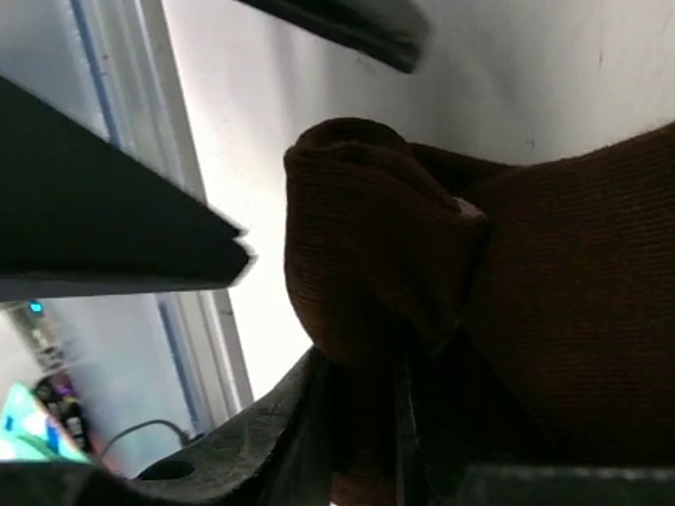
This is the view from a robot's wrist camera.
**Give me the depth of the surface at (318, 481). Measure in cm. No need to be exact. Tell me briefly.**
Looking through the camera, the surface at (318, 481) is about 10 centimeters away.

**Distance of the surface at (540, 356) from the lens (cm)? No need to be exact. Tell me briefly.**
The z-distance from the camera to the surface at (540, 356) is 12 centimeters.

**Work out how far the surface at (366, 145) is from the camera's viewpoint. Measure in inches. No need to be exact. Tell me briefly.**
Seen from the camera, the surface at (366, 145) lies at a depth of 5 inches.

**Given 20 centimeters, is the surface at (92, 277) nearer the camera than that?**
yes

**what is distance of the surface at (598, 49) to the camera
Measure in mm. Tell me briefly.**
Along the camera's viewing axis, the surface at (598, 49) is 98 millimeters out.

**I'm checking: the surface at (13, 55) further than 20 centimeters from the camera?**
yes

